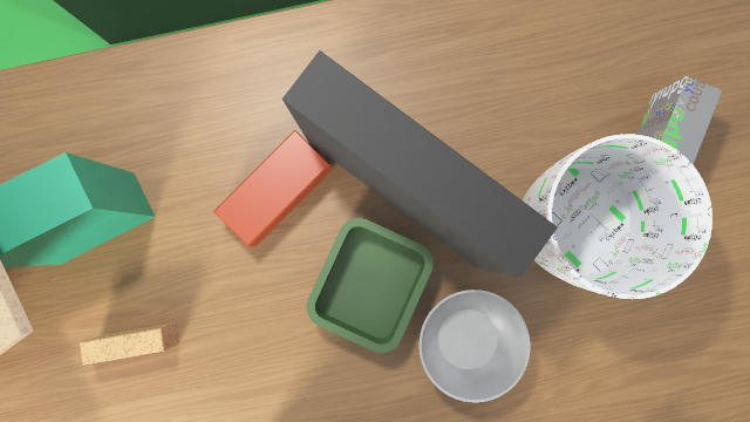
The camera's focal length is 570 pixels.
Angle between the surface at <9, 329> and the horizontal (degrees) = 36
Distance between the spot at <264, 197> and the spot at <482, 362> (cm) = 22.4
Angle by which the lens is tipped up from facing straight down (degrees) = 3
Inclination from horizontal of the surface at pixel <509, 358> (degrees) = 56
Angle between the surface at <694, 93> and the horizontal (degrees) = 0
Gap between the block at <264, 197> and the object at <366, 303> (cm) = 4.1
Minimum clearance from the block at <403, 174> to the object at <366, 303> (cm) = 1.4
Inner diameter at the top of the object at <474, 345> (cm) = 8.3
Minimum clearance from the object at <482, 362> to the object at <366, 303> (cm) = 1.1
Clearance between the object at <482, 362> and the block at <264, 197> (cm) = 13.7
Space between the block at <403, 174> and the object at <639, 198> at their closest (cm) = 0.6
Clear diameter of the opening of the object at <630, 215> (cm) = 10.4
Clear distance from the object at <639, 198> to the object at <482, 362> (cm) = 3.9
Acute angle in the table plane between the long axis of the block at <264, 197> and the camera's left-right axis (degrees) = 46
